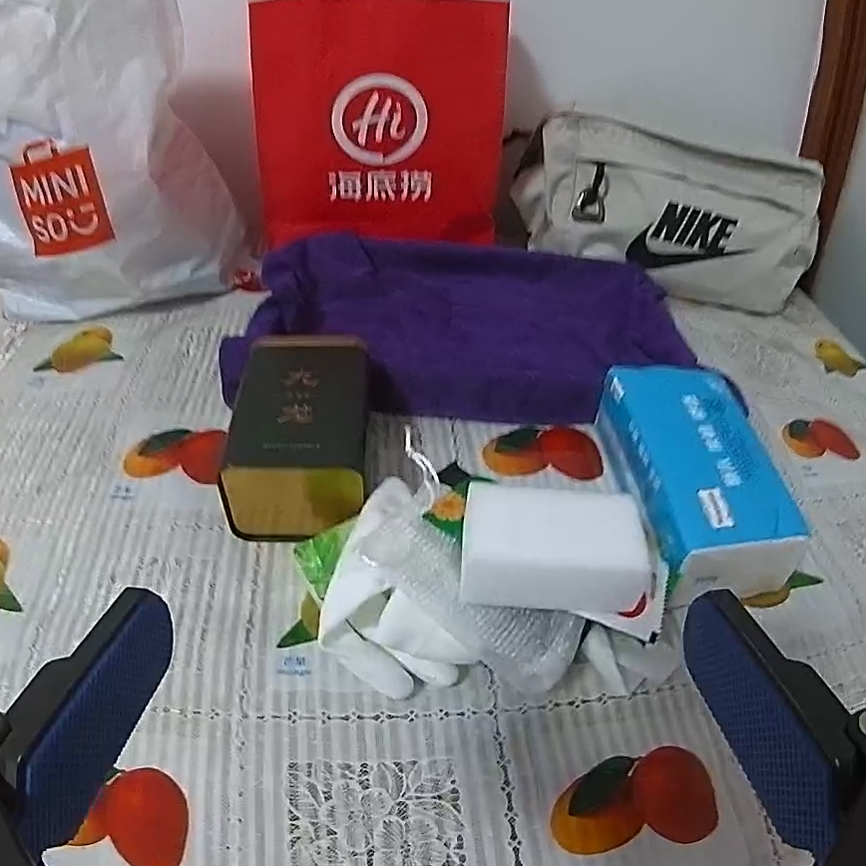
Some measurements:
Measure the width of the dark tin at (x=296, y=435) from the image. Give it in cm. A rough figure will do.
It's about 8 cm across.
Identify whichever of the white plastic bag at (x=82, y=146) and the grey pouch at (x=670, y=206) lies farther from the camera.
the grey pouch
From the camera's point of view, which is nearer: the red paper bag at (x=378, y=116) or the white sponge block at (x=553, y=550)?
The white sponge block.
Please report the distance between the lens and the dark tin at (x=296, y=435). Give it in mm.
Maybe 324 mm.
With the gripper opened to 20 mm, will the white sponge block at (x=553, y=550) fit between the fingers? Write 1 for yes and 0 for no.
0
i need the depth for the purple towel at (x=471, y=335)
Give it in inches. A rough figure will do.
20 in.
